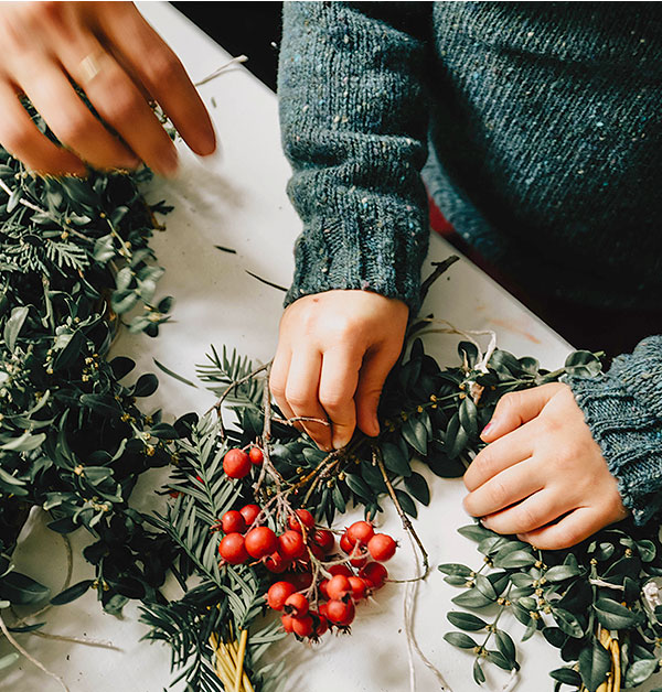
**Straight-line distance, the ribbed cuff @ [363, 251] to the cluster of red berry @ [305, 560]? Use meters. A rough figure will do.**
0.16

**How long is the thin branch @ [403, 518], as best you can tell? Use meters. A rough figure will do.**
0.07

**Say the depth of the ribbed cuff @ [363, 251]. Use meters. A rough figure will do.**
0.52

